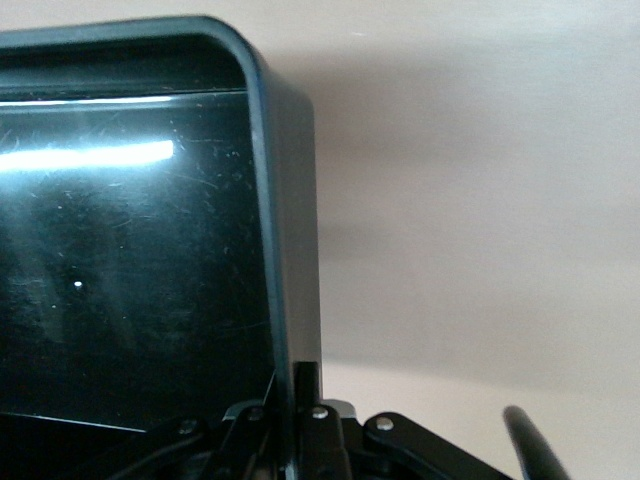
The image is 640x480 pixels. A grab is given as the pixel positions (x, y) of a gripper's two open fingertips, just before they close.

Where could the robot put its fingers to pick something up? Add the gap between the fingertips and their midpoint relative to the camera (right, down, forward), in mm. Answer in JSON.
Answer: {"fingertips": [[487, 421], [537, 402]], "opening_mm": 47, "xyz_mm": [167, 151, 338]}

